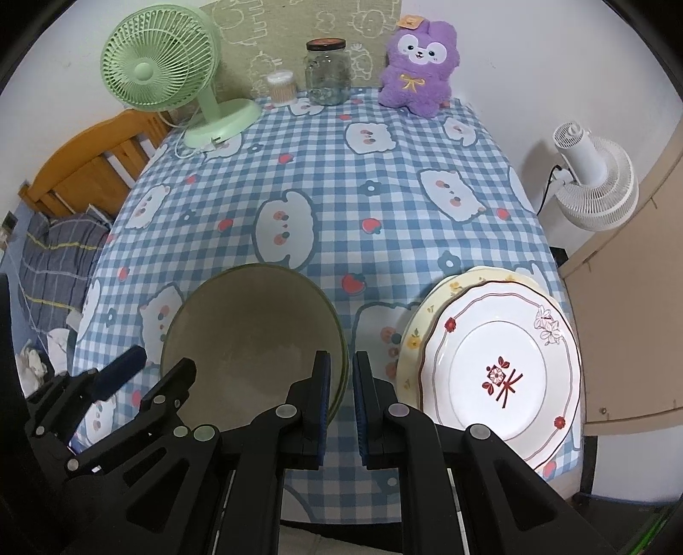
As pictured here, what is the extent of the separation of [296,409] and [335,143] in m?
0.398

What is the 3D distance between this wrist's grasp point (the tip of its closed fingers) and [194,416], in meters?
0.100

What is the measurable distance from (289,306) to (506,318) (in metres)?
0.200

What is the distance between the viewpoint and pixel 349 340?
0.809 ft

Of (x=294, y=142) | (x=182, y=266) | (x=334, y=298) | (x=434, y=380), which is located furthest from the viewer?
(x=294, y=142)

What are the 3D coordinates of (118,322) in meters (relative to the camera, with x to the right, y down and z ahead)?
(-0.300, 0.039, 0.262)

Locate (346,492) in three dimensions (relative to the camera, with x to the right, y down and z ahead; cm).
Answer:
(0.7, 18.1, 18.9)

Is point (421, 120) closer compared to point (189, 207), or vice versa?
point (189, 207)

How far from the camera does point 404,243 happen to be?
0.287 metres

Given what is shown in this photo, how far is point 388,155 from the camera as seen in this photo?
348mm

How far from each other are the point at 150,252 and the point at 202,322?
0.248 metres

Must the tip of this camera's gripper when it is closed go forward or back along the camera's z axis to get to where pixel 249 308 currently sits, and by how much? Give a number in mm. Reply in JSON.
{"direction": "forward", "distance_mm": 26}

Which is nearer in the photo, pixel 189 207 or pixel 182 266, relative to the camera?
pixel 182 266

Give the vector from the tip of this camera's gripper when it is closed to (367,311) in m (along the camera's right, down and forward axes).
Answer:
(0.026, -0.019, 0.128)

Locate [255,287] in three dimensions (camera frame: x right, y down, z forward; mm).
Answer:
(-50, -3, 151)

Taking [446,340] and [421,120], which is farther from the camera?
[421,120]

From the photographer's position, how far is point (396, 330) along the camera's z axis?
248 mm

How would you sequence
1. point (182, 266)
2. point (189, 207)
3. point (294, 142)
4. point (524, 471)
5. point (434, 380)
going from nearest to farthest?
point (524, 471)
point (434, 380)
point (182, 266)
point (189, 207)
point (294, 142)

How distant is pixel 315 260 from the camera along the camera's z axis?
11.12 inches

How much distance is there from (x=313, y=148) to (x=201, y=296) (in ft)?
1.029

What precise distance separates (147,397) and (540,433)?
29.6 centimetres

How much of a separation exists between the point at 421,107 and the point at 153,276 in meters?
0.522

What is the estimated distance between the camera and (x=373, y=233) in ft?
0.963

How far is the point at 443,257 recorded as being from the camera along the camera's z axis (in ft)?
0.907

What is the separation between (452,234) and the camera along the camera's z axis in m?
0.290

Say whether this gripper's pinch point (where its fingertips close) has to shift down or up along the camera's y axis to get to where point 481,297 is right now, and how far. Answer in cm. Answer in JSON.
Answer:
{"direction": "up", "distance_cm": 3.3}

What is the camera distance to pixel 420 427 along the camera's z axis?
0.223ft
